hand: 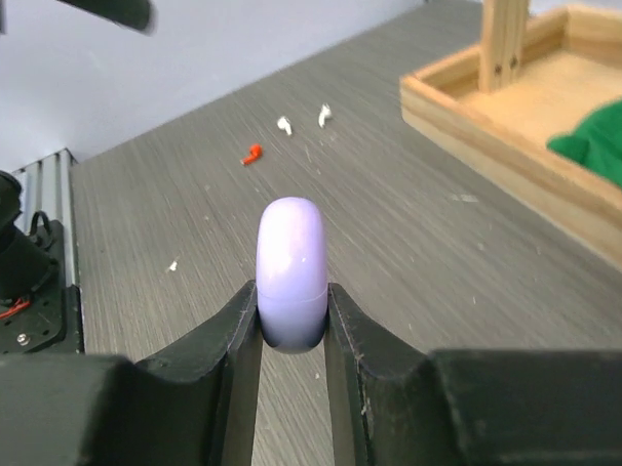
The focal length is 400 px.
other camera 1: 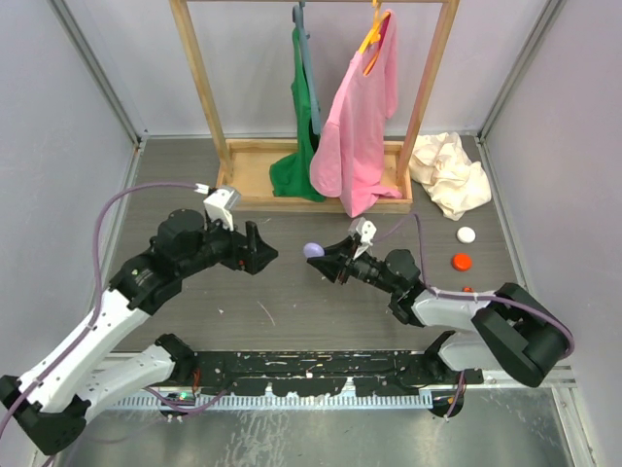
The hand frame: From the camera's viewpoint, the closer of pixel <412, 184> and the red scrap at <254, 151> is pixel <412, 184>.
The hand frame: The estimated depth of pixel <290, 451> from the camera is 258 mm.
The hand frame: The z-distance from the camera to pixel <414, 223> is 371 mm.
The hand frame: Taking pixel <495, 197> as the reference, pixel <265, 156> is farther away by 130 mm.
